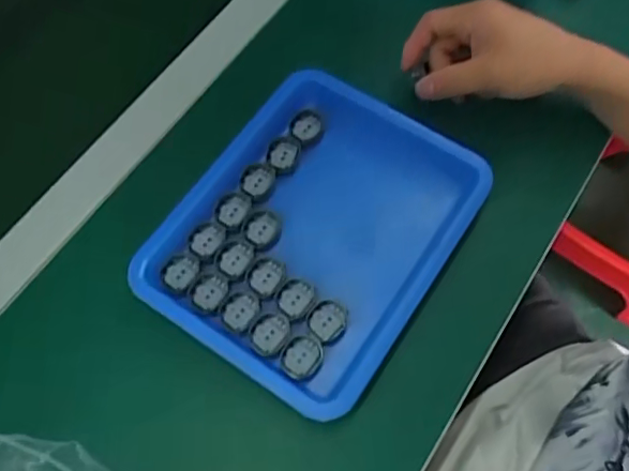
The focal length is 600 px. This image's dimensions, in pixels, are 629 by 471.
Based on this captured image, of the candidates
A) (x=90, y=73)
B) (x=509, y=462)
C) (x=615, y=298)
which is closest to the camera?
(x=509, y=462)

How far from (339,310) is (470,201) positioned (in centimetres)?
11.9

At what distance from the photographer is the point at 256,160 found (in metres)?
0.448

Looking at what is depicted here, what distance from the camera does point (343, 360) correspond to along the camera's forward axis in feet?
1.292

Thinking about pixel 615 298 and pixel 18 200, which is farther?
pixel 615 298

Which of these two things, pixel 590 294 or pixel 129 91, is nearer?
pixel 129 91

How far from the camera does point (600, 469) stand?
0.350m

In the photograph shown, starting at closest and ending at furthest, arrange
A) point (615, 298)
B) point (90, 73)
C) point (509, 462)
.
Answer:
1. point (509, 462)
2. point (90, 73)
3. point (615, 298)

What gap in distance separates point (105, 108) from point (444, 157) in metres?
0.370

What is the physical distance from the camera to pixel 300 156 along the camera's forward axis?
0.451 metres

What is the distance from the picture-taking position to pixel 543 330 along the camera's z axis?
573 mm

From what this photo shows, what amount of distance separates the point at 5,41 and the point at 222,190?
23.0cm

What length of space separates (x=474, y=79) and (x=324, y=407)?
0.817 feet

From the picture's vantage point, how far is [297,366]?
39.3 centimetres

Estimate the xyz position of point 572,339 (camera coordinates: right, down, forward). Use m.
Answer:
(0.238, 0.096, 0.555)

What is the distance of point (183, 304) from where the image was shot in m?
0.405

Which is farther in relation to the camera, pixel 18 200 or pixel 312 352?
pixel 18 200

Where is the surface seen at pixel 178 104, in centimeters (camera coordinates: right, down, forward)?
(-11.7, -11.2, 51.5)

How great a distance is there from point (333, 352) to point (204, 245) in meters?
0.118

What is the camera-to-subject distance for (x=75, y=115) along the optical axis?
628 mm

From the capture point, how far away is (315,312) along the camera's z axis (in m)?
0.406

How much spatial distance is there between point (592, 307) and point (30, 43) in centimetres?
98.5

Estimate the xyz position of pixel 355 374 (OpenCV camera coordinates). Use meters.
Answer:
(0.026, 0.088, 0.382)
